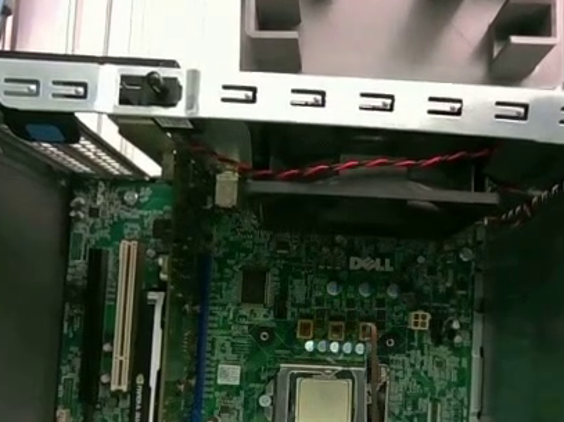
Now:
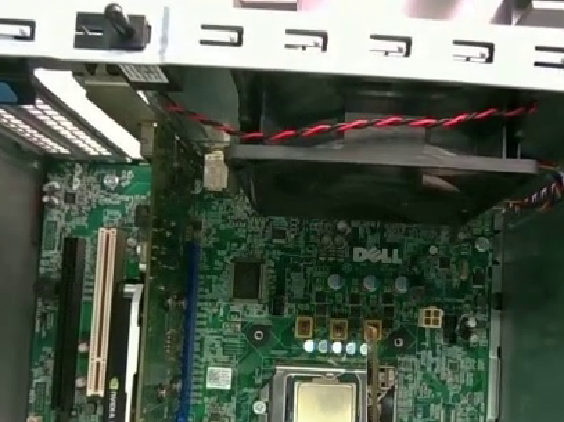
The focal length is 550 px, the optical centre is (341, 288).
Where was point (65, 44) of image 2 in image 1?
[112, 102]
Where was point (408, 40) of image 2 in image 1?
[391, 97]
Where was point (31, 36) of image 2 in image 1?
[83, 95]
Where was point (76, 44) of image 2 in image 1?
[120, 101]
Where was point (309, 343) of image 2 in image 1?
[310, 343]
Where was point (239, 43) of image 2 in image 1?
[253, 100]
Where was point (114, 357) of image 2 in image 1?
[138, 356]
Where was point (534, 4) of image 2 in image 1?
[512, 39]
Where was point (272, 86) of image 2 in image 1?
[279, 131]
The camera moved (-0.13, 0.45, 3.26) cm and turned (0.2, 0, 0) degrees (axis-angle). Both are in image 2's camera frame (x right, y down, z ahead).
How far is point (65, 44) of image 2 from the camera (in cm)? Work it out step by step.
Same point in image 1: (112, 102)
Lens distortion: small
Without the rotation = (112, 102) rotated by (-0.2, 0, 0) degrees = (112, 104)
Shift in y = 104 − 44 = 60 px
Pixels from centre = 104 − 288 = -184 px
Depth = (focal length × move down − pixels from centre × move ahead) ÷ shift = (550 × 0.45 − (-184) × 3.26) ÷ 60 = (247.5 − (-599.84)) ÷ 60 = 847.34 ÷ 60 = 14.1 cm
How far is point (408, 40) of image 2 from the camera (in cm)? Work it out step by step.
Same point in image 1: (391, 97)
Lens distortion: small
Without the rotation = (391, 97) rotated by (-0.2, 0, 0) degrees = (391, 99)
Shift in y = 99 − 40 = 59 px
Pixels from centre = 99 − 288 = -189 px
Depth = (focal length × move down − pixels from centre × move ahead) ÷ shift = (550 × 0.45 − (-189) × 3.26) ÷ 59 = (247.5 − (-616.14)) ÷ 59 = 863.64 ÷ 59 = 14.6 cm
